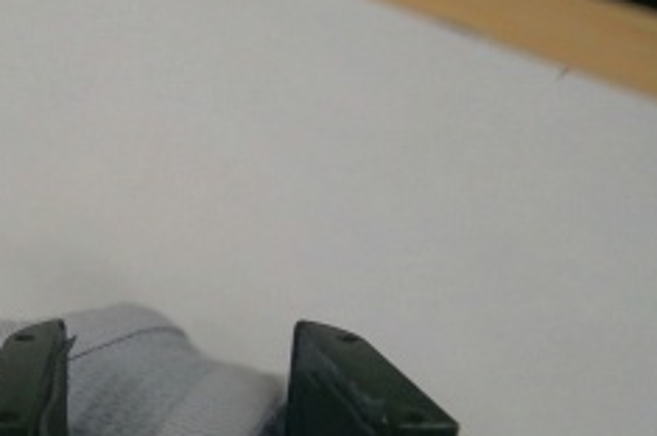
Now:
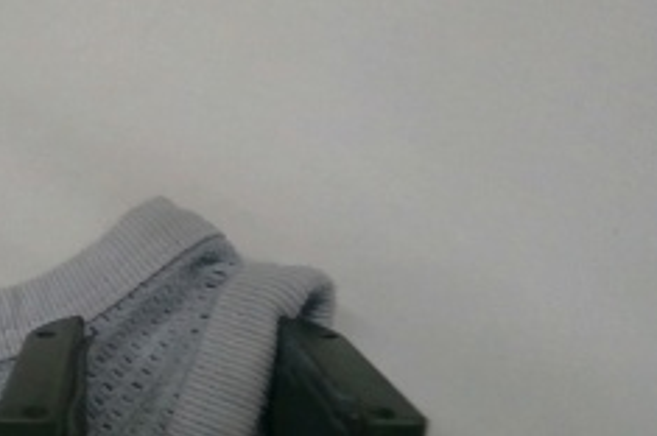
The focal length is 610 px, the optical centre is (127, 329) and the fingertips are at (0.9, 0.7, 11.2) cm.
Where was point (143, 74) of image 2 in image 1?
[140, 222]
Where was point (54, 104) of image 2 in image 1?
[68, 250]
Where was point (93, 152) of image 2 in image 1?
[101, 285]
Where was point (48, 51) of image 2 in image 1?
[62, 210]
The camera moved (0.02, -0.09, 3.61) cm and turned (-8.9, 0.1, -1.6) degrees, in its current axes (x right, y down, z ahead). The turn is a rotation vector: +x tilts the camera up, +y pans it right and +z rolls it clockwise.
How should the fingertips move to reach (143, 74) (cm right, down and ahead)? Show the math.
In image 1: (140, 222)
Lens distortion: small
With the camera's turn undone = (140, 222) rotated by (8.9, -0.1, 1.6) degrees = (144, 121)
Parallax in y = 121 - 74 = 47 px
Pixels from centre = 121 - 329 = -208 px
Depth = (focal length * move down - pixels from centre * move ahead) / parallax = (610 * (-0.09) - (-208) * 3.61) / 47 = (-54.9 - (-750.88)) / 47 = 695.98 / 47 = 14.8 cm
Right of the camera = (x - centre x) * depth / focal length = (143 - 127) * 14.8 / 610 = 0.4 cm
Down from the camera = (y - centre y) * depth / focal length = (74 - 329) * 14.8 / 610 = -6.2 cm
Offset = (right, down, depth) - fingertips = (0.4, -6.2, 14.8) - (0.9, 0.7, 11.2) = (-0.5, -6.9, 3.6) cm
Between the fingers? no
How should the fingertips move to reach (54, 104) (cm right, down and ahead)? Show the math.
In image 1: (68, 250)
Lens distortion: small
With the camera's turn undone = (68, 250) rotated by (8.9, -0.1, 1.6) degrees = (69, 149)
Parallax in y = 149 - 104 = 45 px
Pixels from centre = 149 - 329 = -180 px
Depth = (focal length * move down - pixels from centre * move ahead) / parallax = (610 * (-0.09) - (-180) * 3.61) / 45 = (-54.9 - (-649.8)) / 45 = 594.9 / 45 = 13.2 cm
Right of the camera = (x - centre x) * depth / focal length = (54 - 127) * 13.2 / 610 = -1.6 cm
Down from the camera = (y - centre y) * depth / focal length = (104 - 329) * 13.2 / 610 = -4.9 cm
Offset = (right, down, depth) - fingertips = (-1.6, -4.9, 13.2) - (0.9, 0.7, 11.2) = (-2.5, -5.6, 2.0) cm
Between the fingers? no
